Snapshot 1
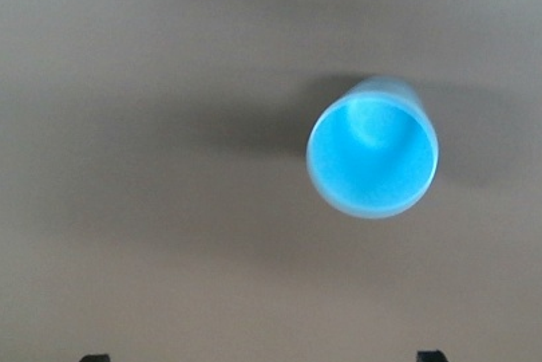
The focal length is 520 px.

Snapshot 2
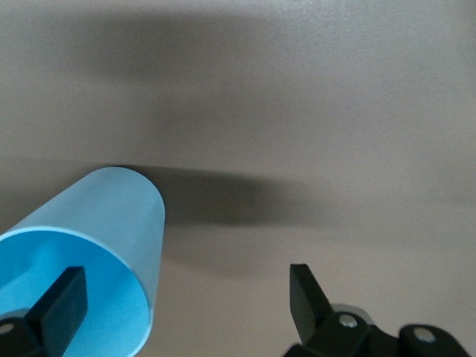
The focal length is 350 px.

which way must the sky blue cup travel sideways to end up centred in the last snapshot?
right
